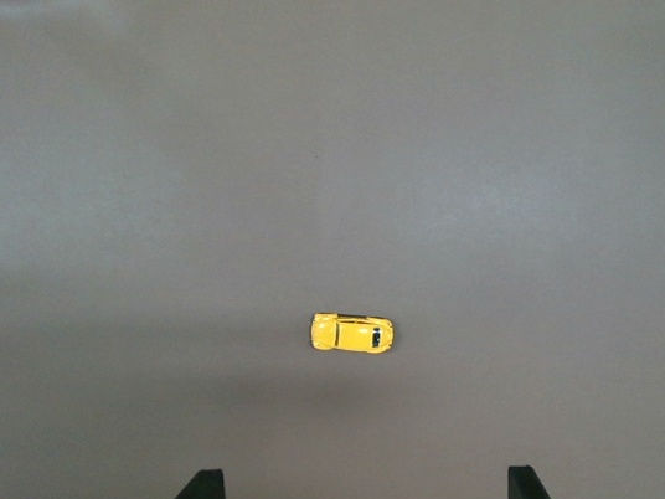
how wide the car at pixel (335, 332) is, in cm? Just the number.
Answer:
4.4
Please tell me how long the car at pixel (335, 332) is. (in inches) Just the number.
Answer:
4.1
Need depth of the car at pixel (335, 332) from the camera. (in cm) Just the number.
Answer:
61.0
